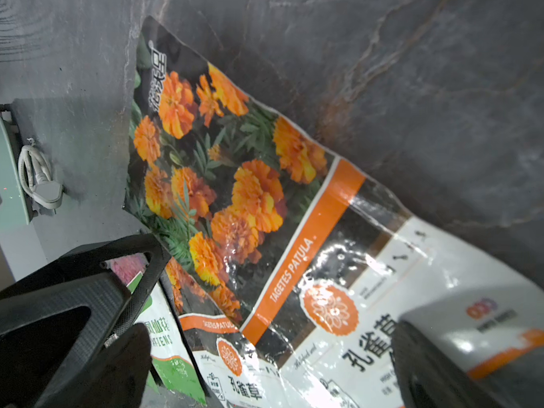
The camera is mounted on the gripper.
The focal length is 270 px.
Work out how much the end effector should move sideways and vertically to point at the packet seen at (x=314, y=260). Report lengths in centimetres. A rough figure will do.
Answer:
right by 1 cm, up by 2 cm
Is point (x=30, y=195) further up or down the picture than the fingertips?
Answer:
up
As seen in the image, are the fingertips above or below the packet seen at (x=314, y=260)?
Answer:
below
